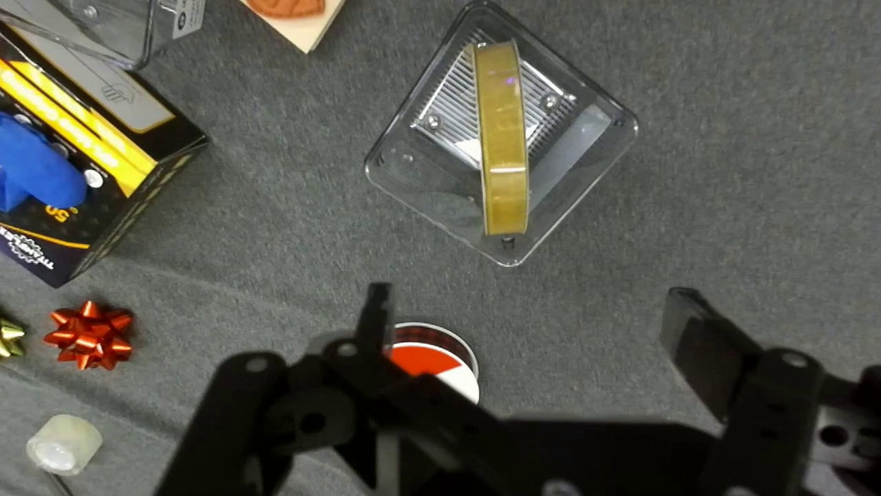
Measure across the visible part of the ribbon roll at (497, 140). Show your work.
Physical size ≈ 1.9 cm
Edge pixels: (479, 142), (525, 139)
Size in the image = √((525 − 479)² + (142 − 139)²) = 46 px
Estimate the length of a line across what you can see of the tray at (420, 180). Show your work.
Physical size ≈ 13.2 cm
Edge pixels: (433, 223), (561, 58)
Size in the image = √((561 − 433)² + (223 − 58)²) = 209 px
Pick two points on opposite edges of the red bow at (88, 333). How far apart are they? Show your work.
Physical size ≈ 5.7 cm
Edge pixels: (86, 369), (90, 300)
Size in the image = √((90 − 86)² + (369 − 300)²) = 69 px
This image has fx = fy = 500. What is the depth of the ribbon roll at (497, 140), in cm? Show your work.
Depth = focal length × physical size ÷ size in the image = 500 × 1.9 ÷ 46 = 20.7 cm
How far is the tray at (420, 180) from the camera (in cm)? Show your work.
Depth = focal length × physical size ÷ size in the image = 500 × 13.2 ÷ 209 = 31.6 cm
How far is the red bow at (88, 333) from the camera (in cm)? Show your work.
Depth = focal length × physical size ÷ size in the image = 500 × 5.7 ÷ 69 = 41.3 cm
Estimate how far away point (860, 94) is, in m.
0.290
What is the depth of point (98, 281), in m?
0.400
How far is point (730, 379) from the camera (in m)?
0.127
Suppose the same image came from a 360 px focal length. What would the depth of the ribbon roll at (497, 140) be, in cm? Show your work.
Depth = focal length × physical size ÷ size in the image = 360 × 1.9 ÷ 46 = 14.9 cm
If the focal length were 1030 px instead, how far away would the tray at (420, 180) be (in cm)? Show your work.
Depth = focal length × physical size ÷ size in the image = 1030 × 13.2 ÷ 209 = 65.1 cm
